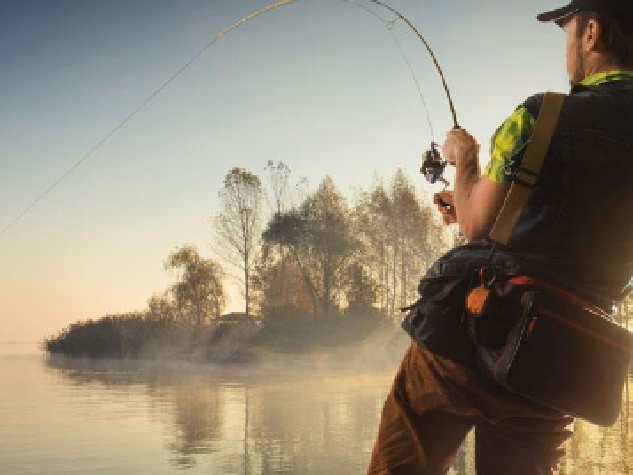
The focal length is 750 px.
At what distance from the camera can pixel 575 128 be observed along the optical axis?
2178mm

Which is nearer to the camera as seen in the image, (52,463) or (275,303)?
(52,463)

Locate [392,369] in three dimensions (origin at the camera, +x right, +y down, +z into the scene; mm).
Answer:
(3440, 6012, 33862)

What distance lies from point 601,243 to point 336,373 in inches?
1163

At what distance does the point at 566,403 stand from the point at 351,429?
1044cm

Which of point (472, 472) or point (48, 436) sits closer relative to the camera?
point (472, 472)

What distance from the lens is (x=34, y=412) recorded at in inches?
582

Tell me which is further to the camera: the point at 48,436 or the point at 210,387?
the point at 210,387

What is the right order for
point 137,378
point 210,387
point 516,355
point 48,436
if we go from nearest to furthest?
point 516,355
point 48,436
point 210,387
point 137,378

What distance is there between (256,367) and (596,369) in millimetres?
35903

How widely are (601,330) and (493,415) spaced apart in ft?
1.32

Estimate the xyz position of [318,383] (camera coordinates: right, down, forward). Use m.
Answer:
(0.05, 4.84, 24.48)

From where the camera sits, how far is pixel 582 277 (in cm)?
228

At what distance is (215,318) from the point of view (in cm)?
4692

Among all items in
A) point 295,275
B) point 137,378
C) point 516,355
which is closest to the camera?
point 516,355

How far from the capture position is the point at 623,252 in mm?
2321

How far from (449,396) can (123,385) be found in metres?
21.7

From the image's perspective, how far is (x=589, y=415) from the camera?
2214 mm

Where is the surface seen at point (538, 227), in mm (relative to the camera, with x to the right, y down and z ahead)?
(638, -25, 2210)

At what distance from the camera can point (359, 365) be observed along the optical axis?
36.2 metres

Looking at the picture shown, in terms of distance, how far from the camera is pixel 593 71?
246 centimetres

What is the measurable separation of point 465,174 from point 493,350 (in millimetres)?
626

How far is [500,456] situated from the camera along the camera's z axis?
2244 millimetres
